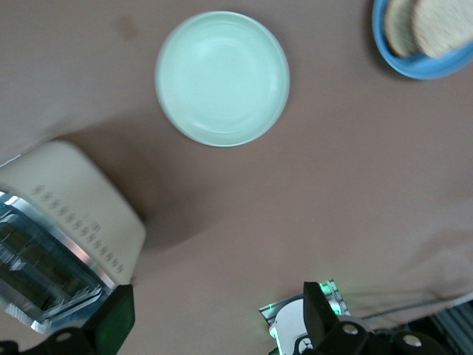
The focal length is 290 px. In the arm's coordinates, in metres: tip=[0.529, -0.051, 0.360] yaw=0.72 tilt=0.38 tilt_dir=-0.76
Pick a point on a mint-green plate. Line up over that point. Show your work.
Mint-green plate: at (222, 78)
Spot straight below the gripper: (224, 123)
Offset right in the picture ≈ 0.000 m
Offset up in the picture ≈ 0.072 m
Picture right, in the arm's axes = (cos(yaw), sin(yaw)) = (cos(0.72), sin(0.72)) = (0.752, 0.659)
Picture up, in the arm's axes = (-sin(yaw), cos(yaw)) = (-0.659, 0.752)
Move = offset right * picture right + offset up * picture up = 0.000 * (0.752, 0.659) + 0.072 * (-0.659, 0.752) = (-0.047, 0.054) m
Target = tip + move = (0.529, -0.051) + (-0.047, 0.054) = (0.482, 0.003) m
Length of the move = sqrt((-0.047)^2 + 0.054^2) = 0.072 m
Lined up before the move (within 0.02 m)? 0.072 >= 0.02, so no
